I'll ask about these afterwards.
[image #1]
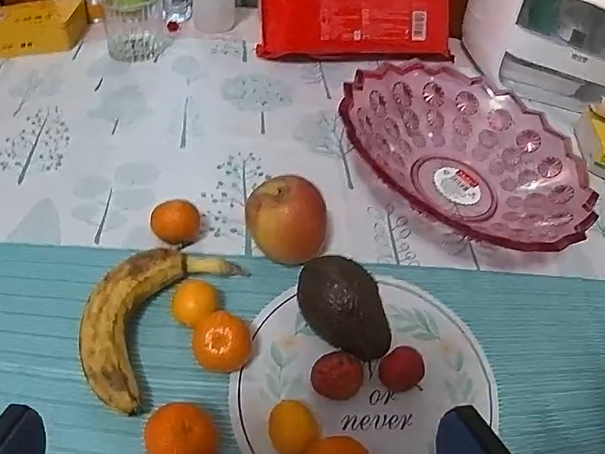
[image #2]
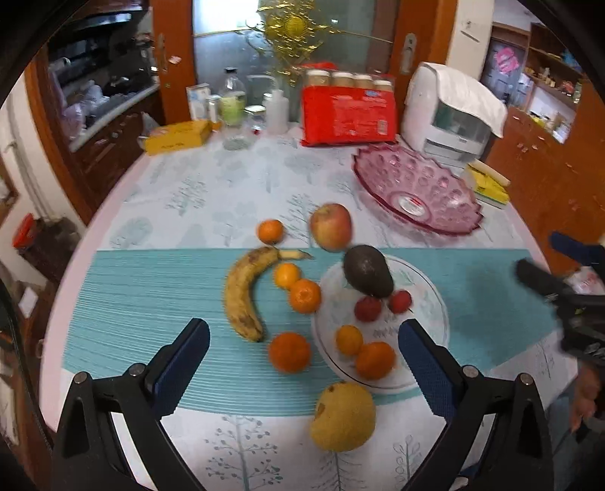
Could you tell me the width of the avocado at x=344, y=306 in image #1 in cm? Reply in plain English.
About 5.5 cm, judging by the image.

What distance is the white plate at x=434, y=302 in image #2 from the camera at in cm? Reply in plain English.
Somewhere near 30.2 cm.

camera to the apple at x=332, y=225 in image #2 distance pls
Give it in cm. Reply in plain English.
Roughly 31.1 cm.

